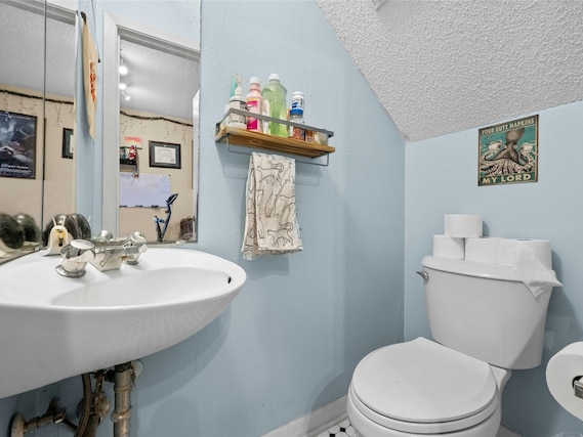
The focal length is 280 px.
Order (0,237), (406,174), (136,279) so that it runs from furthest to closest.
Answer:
(406,174) > (136,279) > (0,237)

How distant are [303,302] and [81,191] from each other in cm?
88

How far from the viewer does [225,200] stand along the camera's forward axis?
102 cm

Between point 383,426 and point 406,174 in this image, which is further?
point 406,174

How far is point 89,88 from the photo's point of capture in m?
0.84

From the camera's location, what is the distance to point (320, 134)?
1121 mm

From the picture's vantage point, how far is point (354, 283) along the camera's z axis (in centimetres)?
133

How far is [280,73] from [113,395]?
49.7 inches

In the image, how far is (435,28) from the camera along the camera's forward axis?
105 centimetres

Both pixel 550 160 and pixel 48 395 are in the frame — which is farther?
pixel 550 160

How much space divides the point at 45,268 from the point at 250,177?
1.99 ft

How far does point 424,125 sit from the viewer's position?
1.38 meters

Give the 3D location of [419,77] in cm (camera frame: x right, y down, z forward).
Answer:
(56, -62, 121)

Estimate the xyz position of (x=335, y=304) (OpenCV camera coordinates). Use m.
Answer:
(0.20, 0.40, 1.28)

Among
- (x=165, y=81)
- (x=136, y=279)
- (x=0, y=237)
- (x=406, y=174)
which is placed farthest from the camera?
(x=406, y=174)

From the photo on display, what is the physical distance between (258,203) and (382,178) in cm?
75

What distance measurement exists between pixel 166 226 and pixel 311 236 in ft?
1.90

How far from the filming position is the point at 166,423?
92 centimetres

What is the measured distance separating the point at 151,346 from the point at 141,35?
96cm

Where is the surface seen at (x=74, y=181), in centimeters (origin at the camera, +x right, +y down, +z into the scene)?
(-59, -10, 76)

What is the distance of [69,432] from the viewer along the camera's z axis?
0.80m

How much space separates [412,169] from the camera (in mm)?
1503

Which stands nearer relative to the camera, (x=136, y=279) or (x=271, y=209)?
(x=136, y=279)
